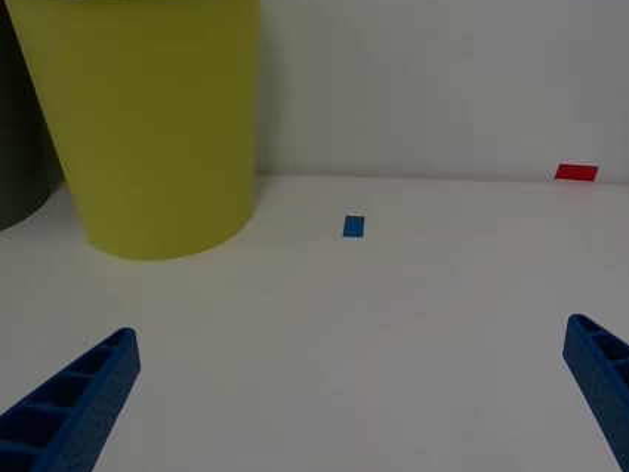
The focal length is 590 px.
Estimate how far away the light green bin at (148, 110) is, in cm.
46.9
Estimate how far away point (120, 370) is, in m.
0.143
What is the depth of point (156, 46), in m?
0.401
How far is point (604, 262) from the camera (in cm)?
47.3
